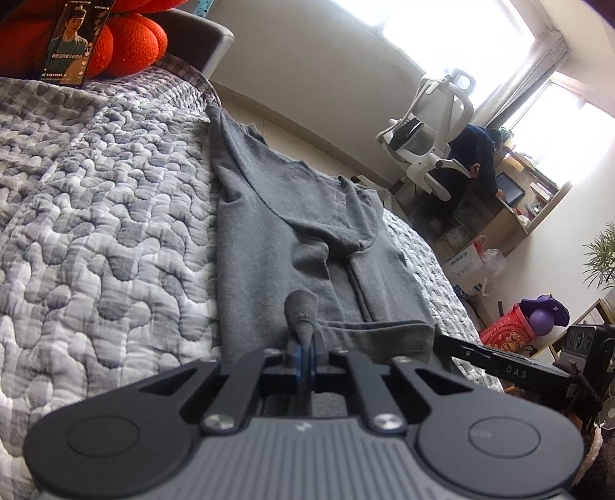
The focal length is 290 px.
**Straight-line distance, pixel x=442, y=295 to the gray shirt located at x=292, y=231, in mm?**
289 mm.

**how much deeper in the frame is the white office chair located at x=431, y=139 than pixel x=150, y=220
[mm]**
1250 mm.

**Who is nearer to the camera, the gray shirt located at x=292, y=231 or pixel x=442, y=295?**
The gray shirt located at x=292, y=231.

**What's the additional depth of pixel x=308, y=140 compared with pixel x=98, y=253, in mm?**
1970 mm.

